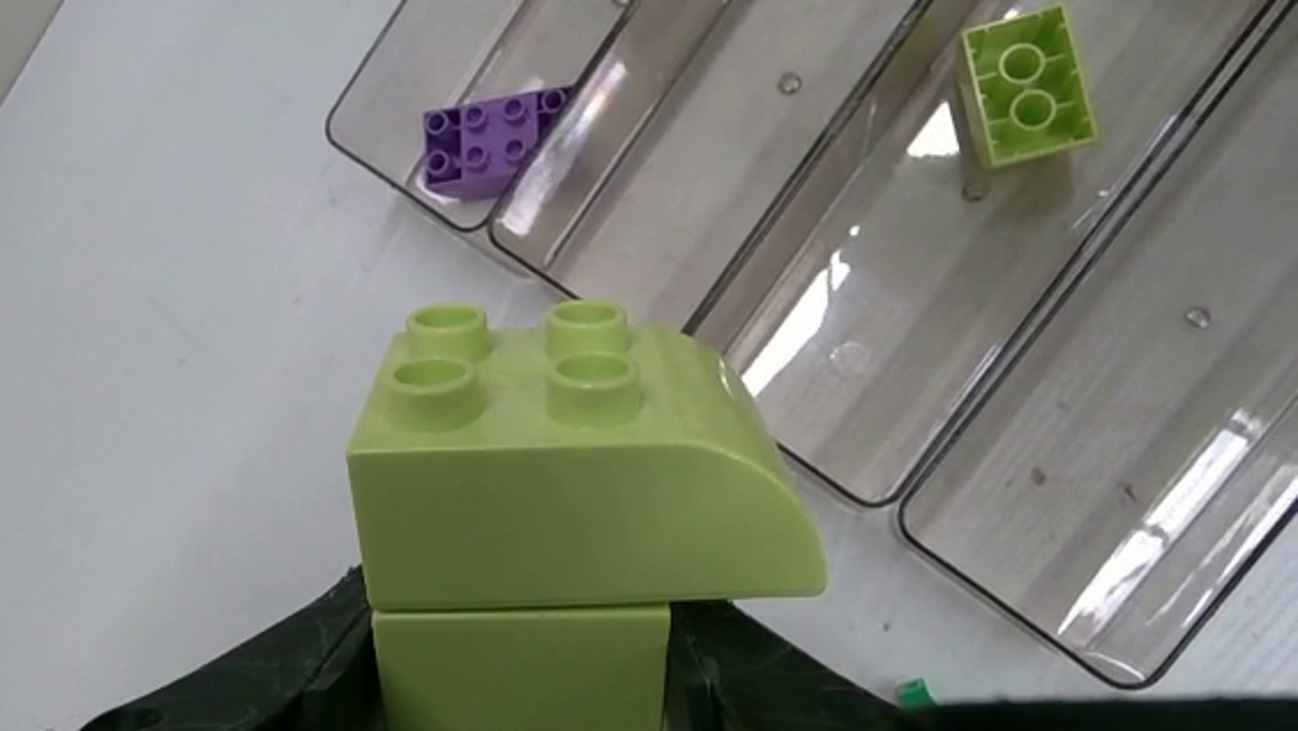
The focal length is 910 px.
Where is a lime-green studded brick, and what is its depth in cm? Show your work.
Pixel: (1024, 86)
Edges: (1005, 21), (1040, 155)
Apparent span = √((1040 − 1005)² + (155 − 21)²) = 138 px
True span ≈ 4.5 cm
Depth = focal length × true span / apparent span = 910 × 4.5 / 138 = 29.7 cm
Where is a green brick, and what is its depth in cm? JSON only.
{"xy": [563, 674], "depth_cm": 10.7}
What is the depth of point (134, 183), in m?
0.418
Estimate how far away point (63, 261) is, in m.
0.427
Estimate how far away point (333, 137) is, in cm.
38.9
